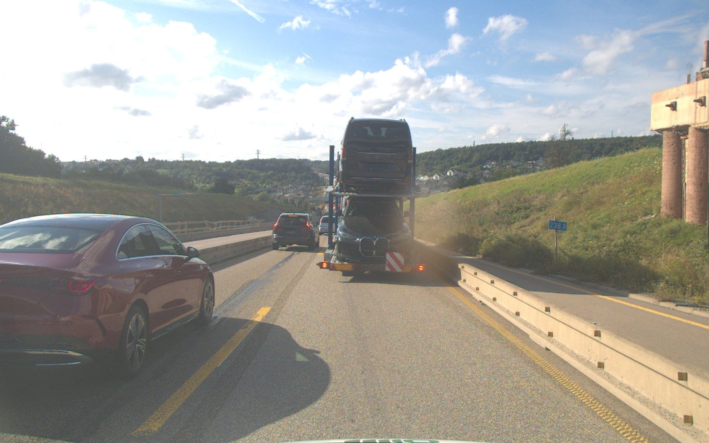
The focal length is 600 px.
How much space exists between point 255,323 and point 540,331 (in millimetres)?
3885

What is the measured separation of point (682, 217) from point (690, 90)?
4.07 metres

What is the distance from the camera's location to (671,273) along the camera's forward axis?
1248 centimetres

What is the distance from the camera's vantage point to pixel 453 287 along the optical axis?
13.2 meters

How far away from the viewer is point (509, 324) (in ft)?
28.3

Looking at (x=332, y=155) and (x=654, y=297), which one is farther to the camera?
(x=332, y=155)

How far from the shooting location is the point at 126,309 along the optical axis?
5.21 metres

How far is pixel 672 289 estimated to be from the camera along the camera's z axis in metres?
11.4

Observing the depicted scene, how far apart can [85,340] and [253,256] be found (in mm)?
18189

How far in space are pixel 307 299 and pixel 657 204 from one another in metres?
15.3

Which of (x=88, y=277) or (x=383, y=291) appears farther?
(x=383, y=291)

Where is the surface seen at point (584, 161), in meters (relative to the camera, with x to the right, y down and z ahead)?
(20.05, -4.85, 53.33)

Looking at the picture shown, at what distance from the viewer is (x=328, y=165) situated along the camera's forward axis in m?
14.5

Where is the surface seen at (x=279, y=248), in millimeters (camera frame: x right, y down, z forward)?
(-3789, 1358, 27894)

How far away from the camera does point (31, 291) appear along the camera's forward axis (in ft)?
13.8

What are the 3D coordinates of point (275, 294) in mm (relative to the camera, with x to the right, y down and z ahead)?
(-1666, 1422, 11684)

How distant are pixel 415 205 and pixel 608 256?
5364 millimetres

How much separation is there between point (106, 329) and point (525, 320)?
219 inches

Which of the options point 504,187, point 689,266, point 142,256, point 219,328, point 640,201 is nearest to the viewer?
point 142,256

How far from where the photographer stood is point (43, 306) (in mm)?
4032

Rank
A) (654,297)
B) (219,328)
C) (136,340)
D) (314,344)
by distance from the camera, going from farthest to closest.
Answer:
(654,297), (219,328), (314,344), (136,340)

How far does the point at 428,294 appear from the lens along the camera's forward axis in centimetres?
1188

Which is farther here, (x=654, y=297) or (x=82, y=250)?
(x=654, y=297)
